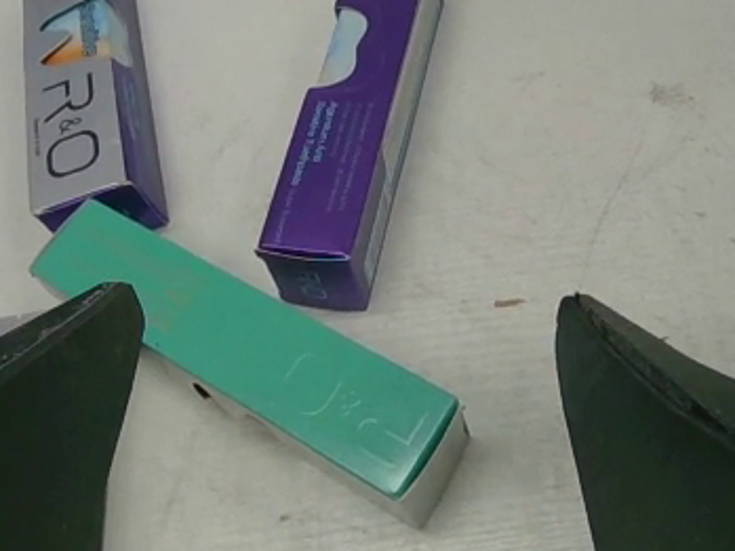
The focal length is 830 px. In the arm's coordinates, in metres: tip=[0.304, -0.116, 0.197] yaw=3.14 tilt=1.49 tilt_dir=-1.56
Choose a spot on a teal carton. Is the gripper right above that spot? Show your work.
Teal carton: pixel (361, 415)
Going straight down, the gripper lands at: (450, 545)
Error right in the image ≈ -0.023 m
Error up in the image ≈ 0.032 m
Image right, in the arm's axes = (cos(yaw), sin(yaw)) = (cos(3.14), sin(3.14)) = (-1.000, 0.002)
Image up, in the arm's axes = (-sin(yaw), cos(yaw)) = (-0.002, -1.000)
Move = error right × image right + error up × image up = -0.023 × (-1.000, 0.002) + 0.032 × (-0.002, -1.000) = (0.023, -0.032) m
Goal = tip + move = (0.304, -0.116) + (0.023, -0.032) = (0.327, -0.148) m
Length of the move = √(0.023² + (-0.032)²) = 0.039 m
Lined up (within 0.02 m)? 0.039 ≥ 0.02, so no
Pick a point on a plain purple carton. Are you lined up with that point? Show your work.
Plain purple carton: pixel (327, 217)
Going straight down, the gripper lands at: (450, 545)
Error right in the image ≈ -0.038 m
Error up in the image ≈ 0.113 m
Image right, in the arm's axes = (cos(yaw), sin(yaw)) = (cos(3.14), sin(3.14)) = (-1.000, 0.002)
Image up, in the arm's axes = (-sin(yaw), cos(yaw)) = (-0.002, -1.000)
Move = error right × image right + error up × image up = -0.038 × (-1.000, 0.002) + 0.113 × (-0.002, -1.000) = (0.038, -0.113) m
Goal = tip + move = (0.304, -0.116) + (0.038, -0.113) = (0.342, -0.229) m
Length of the move = √(0.038² + (-0.113)²) = 0.119 m
Lined up (within 0.02 m)? 0.119 ≥ 0.02, so no
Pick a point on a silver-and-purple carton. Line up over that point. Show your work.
Silver-and-purple carton: pixel (89, 101)
Going straight down, the gripper lands at: (450, 545)
Error right in the image ≈ -0.160 m
Error up in the image ≈ 0.198 m
Image right, in the arm's axes = (cos(yaw), sin(yaw)) = (cos(3.14), sin(3.14)) = (-1.000, 0.002)
Image up, in the arm's axes = (-sin(yaw), cos(yaw)) = (-0.002, -1.000)
Move = error right × image right + error up × image up = -0.160 × (-1.000, 0.002) + 0.198 × (-0.002, -1.000) = (0.160, -0.198) m
Goal = tip + move = (0.304, -0.116) + (0.160, -0.198) = (0.464, -0.314) m
Length of the move = √(0.160² + (-0.198)²) = 0.255 m
Lined up already (within 0.02 m)? 0.255 ≥ 0.02, so no
